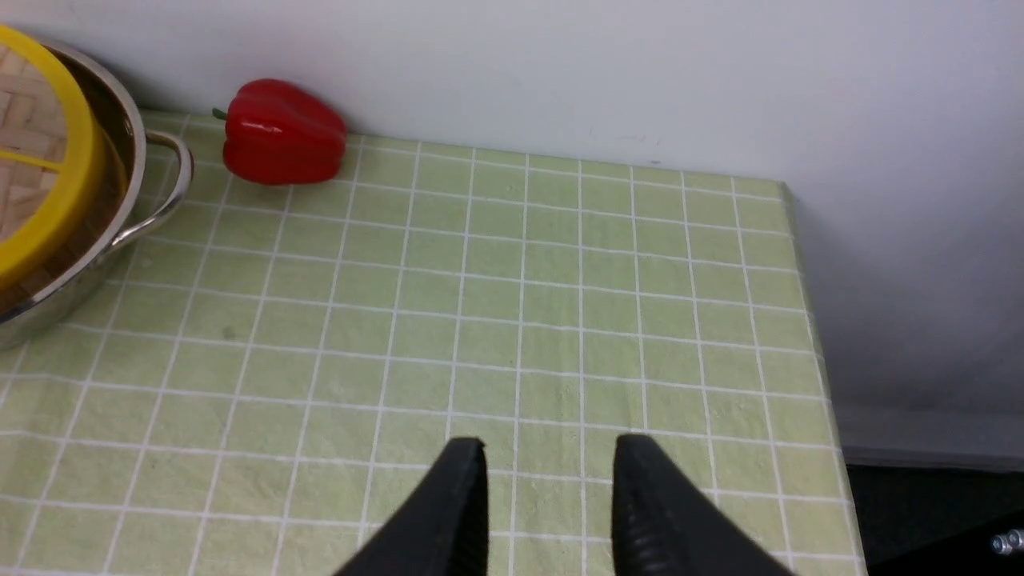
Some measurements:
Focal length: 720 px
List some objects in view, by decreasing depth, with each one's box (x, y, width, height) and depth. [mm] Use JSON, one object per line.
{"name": "red bell pepper", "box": [214, 79, 132, 107], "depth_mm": 542}
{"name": "metal pot", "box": [0, 39, 193, 310], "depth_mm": 523}
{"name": "yellow round basket", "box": [0, 26, 116, 274], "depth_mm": 460}

